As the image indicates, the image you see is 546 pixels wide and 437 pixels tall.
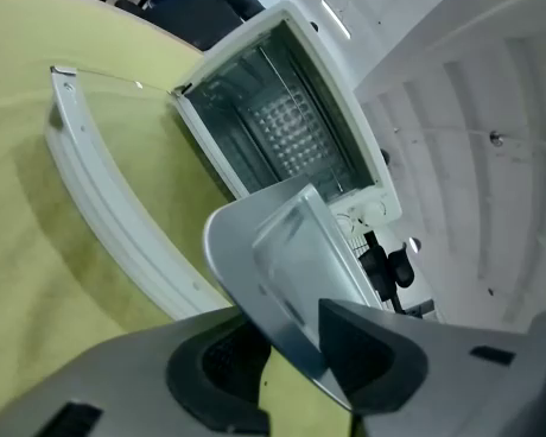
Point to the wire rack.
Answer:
[274,69]

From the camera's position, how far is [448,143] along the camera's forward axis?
7.621ft

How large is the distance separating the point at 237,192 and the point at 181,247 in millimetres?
138

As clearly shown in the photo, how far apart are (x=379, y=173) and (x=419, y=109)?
415.1cm

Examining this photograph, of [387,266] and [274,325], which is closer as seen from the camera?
[274,325]

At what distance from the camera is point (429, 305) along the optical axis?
390.8cm

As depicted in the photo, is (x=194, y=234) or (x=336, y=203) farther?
(x=336, y=203)

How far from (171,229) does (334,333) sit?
0.664 feet

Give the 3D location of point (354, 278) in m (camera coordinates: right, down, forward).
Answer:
(0.095, 0.072, 0.194)

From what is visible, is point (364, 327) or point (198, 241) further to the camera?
point (198, 241)

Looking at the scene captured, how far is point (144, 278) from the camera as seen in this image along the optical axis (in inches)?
5.53

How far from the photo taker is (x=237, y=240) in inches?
3.18

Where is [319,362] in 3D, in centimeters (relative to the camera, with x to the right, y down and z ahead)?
(2.5, 8.4, 8.6)

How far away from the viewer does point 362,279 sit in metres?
0.195

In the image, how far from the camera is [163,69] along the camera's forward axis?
0.951ft

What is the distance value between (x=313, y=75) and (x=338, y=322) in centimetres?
33.1

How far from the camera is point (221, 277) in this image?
2.60 inches

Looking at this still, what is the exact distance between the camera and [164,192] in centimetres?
21.5
